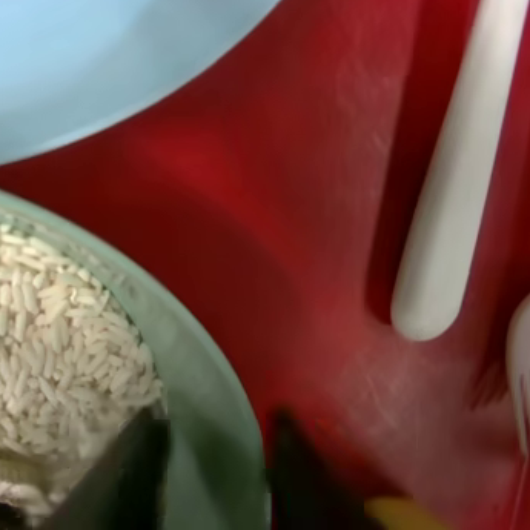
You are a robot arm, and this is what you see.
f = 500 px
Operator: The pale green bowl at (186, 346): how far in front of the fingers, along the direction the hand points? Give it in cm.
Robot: About 0.7 centimeters along the axis.
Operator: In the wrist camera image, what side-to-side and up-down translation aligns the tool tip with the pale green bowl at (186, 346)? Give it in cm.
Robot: Slide 0.5 centimeters left and 1.5 centimeters up.
